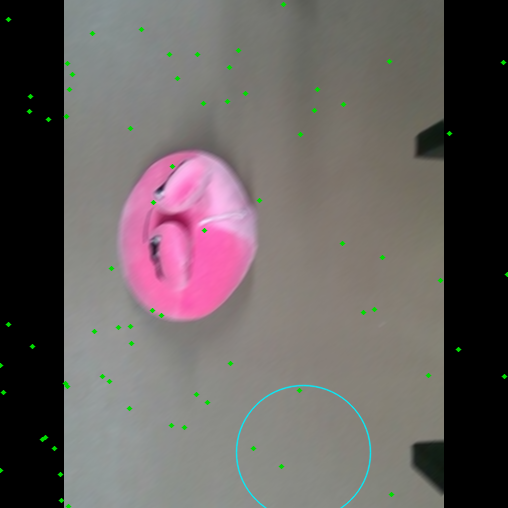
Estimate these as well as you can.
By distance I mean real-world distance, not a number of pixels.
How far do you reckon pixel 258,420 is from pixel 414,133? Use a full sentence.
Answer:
A string stretched from pixel 258,420 to pixel 414,133 would measure 444 millimetres.
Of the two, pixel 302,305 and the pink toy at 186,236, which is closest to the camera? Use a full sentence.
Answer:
Comparing pixel 302,305 and the pink toy at 186,236, the smaller distance from the camera belongs to the pink toy at 186,236.
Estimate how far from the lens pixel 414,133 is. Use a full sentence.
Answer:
The depth of pixel 414,133 is 657 millimetres.
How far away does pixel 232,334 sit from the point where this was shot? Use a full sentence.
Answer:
Pixel 232,334 is at a depth of 612 millimetres.
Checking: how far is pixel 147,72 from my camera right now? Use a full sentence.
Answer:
In camera coordinates, pixel 147,72 has a depth of 588 millimetres.
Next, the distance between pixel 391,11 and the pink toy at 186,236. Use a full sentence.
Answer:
A straight line from pixel 391,11 to the pink toy at 186,236 would be 447 millimetres long.
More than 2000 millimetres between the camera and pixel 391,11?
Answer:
no
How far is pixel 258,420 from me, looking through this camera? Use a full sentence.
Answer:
Along the camera's viewing axis, pixel 258,420 is 622 millimetres out.
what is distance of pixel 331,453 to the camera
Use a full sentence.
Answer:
Pixel 331,453 has a depth from the camera of 645 millimetres.
